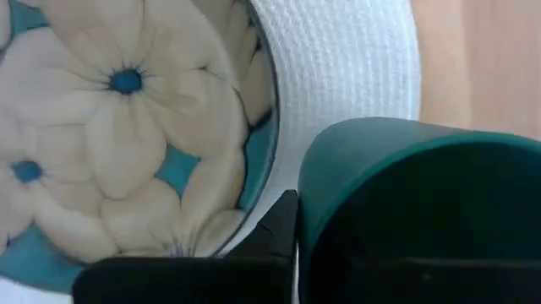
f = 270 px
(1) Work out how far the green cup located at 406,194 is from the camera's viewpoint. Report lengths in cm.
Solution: 12.9 cm
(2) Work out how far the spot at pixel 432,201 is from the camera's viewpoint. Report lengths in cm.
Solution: 12.4 cm
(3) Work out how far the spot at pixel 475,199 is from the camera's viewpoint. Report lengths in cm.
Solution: 11.1 cm
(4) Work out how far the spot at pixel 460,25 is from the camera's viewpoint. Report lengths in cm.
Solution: 15.4 cm
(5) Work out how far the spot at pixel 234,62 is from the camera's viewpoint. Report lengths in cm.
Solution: 14.0 cm
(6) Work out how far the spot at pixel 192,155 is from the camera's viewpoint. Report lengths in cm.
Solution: 15.6 cm
